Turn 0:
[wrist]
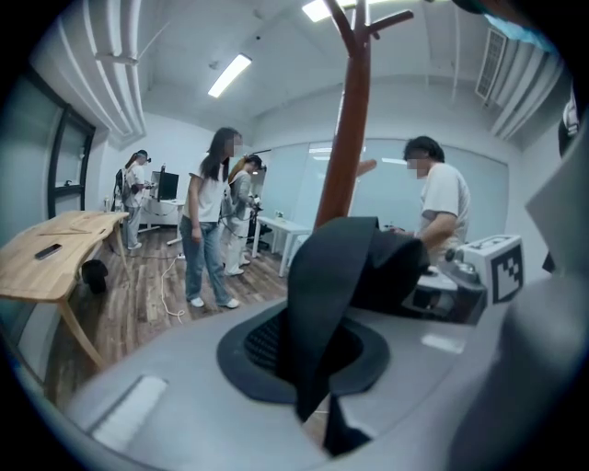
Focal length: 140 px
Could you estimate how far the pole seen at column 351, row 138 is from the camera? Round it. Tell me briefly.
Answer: Roughly 0.1 m from the viewpoint.
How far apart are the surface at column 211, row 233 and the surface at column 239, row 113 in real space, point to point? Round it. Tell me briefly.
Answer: My estimate is 4.2 m.
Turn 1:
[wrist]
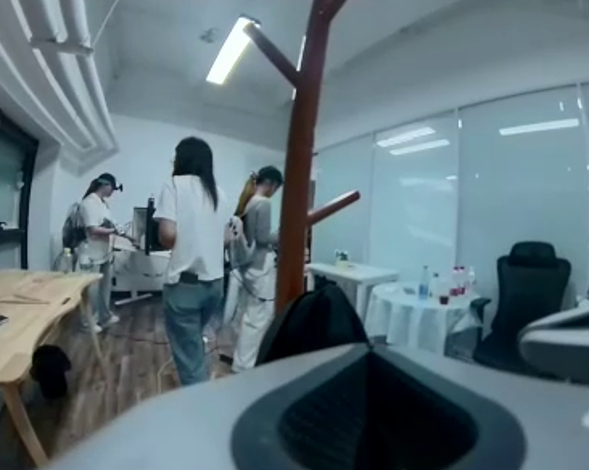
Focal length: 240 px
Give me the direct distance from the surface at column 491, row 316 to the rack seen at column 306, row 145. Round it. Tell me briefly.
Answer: Straight line: 2.3 m.
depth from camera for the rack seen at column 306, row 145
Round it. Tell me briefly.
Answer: Depth: 0.3 m.
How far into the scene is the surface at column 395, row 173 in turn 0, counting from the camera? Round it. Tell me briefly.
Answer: Roughly 1.7 m.
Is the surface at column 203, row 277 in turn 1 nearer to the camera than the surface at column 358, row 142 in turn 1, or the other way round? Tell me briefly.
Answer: The surface at column 203, row 277 in turn 1, I think.
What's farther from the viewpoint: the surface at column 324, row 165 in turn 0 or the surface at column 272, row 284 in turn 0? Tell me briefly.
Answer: Looks like the surface at column 324, row 165 in turn 0.
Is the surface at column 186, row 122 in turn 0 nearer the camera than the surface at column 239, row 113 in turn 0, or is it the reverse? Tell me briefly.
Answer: The surface at column 186, row 122 in turn 0, I think.
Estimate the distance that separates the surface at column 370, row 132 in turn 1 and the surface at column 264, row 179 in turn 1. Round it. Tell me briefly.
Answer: Around 1.8 m, point to point.
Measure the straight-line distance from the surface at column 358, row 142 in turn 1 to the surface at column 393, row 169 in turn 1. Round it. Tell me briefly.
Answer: Around 0.8 m, point to point.
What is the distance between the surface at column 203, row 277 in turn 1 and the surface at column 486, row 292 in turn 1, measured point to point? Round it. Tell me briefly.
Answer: Estimated: 2.2 m.
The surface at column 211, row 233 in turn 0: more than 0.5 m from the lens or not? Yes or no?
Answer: Yes
